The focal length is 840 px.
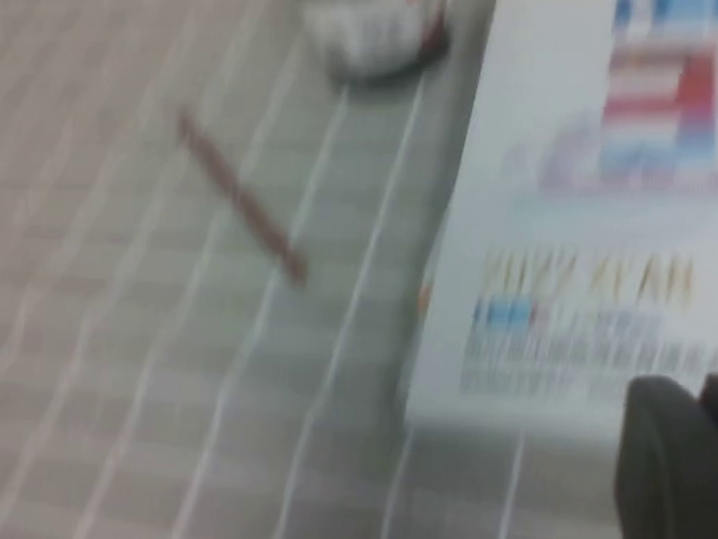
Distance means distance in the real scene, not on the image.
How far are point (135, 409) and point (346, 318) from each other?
114 millimetres

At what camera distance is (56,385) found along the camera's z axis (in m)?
0.443

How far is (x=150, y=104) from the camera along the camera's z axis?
1.873 ft

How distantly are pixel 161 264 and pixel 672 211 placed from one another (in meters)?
0.274

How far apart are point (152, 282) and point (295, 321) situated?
9.4 centimetres

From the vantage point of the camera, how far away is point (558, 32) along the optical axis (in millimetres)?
426

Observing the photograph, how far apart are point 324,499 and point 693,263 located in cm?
18.1

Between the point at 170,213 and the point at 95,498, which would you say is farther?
the point at 170,213

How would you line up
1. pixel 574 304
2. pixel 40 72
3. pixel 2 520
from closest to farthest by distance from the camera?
pixel 574 304
pixel 2 520
pixel 40 72

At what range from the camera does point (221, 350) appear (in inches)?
16.80

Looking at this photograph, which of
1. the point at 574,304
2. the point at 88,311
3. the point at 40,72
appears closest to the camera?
the point at 574,304

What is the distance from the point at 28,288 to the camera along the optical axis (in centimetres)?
49.4

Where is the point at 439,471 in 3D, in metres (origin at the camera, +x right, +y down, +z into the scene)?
(0.035, 0.087, 0.358)

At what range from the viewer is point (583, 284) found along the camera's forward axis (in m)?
0.331

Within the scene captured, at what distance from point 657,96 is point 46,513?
0.343 meters

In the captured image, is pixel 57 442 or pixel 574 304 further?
pixel 57 442

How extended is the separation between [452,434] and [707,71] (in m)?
0.200

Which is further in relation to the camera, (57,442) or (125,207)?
(125,207)

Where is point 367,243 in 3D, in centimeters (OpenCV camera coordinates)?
(0.4, -1.4, 44.8)

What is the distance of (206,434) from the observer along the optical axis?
40.1cm

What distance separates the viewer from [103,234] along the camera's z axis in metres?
0.504

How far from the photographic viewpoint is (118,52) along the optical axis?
62.1 centimetres

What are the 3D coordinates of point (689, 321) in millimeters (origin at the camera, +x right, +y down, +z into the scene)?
(121, 19, 309)
